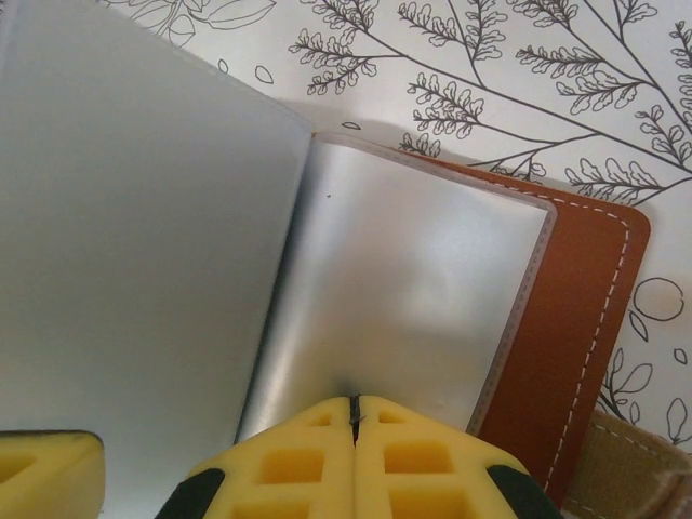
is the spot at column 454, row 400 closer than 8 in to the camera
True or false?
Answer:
true
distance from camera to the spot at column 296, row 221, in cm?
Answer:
Roughly 9.5 cm.
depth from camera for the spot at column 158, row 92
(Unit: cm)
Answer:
Its depth is about 6.2 cm.
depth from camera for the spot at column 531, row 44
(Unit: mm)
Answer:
95 mm from the camera.
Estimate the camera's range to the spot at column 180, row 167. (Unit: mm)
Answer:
Looks like 68 mm.
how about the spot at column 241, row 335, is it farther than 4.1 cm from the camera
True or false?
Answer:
true
